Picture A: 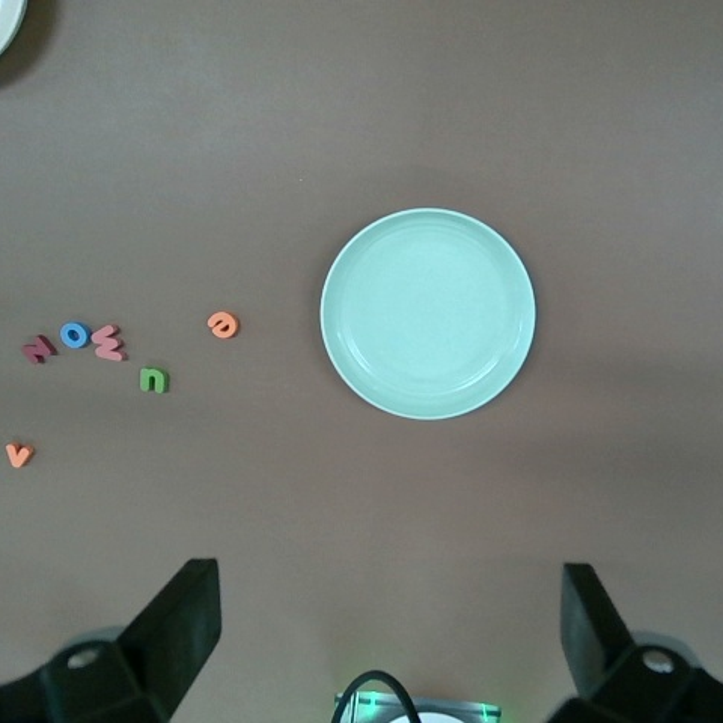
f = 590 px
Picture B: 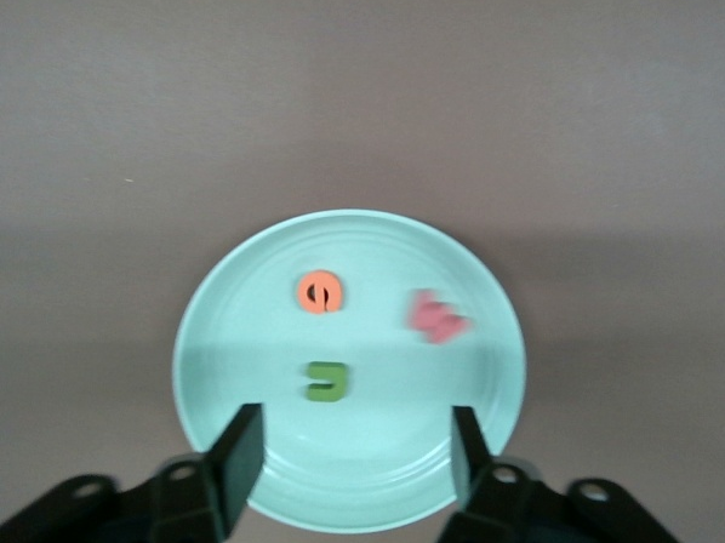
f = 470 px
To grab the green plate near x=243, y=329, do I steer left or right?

Left.

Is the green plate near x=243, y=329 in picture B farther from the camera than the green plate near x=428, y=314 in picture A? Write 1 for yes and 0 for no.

0

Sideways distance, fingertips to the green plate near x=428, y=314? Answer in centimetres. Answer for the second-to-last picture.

0.9cm right.

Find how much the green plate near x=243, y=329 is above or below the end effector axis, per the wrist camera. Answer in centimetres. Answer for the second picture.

0.4cm up.

